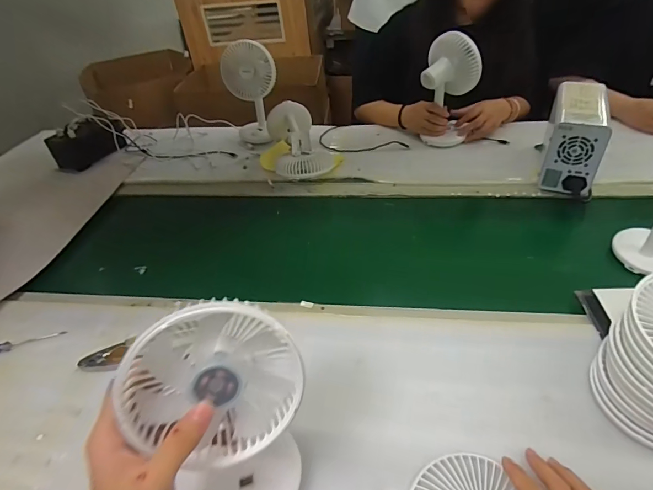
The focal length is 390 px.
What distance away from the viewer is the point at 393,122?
42.13 inches

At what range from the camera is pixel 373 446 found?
433mm

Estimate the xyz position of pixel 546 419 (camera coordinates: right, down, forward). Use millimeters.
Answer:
(252, 199, 441)

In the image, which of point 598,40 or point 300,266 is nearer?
point 300,266

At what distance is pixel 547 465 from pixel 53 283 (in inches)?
32.11

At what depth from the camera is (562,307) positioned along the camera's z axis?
811 mm

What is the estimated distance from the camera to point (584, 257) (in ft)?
2.55

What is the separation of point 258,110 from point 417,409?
0.87 m

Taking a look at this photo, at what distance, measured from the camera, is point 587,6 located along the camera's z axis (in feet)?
3.56

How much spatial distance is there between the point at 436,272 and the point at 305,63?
3.887 feet

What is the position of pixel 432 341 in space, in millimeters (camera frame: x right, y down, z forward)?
(143, 130, 522)

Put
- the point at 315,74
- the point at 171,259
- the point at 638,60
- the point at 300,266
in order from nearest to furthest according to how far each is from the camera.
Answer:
1. the point at 171,259
2. the point at 300,266
3. the point at 638,60
4. the point at 315,74

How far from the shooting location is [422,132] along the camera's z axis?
0.98m

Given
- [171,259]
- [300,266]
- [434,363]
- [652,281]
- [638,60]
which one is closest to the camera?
[652,281]

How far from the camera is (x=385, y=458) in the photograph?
427 millimetres

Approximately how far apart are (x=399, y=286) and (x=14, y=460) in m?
0.71

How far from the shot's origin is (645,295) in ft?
1.27

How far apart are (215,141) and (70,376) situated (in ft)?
2.29

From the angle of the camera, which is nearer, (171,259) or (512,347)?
(512,347)

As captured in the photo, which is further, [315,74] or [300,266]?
[315,74]

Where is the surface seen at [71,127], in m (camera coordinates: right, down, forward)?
(-0.636, -0.294, 1.013)

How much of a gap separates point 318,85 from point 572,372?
5.038 feet

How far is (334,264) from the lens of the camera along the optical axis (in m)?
0.87
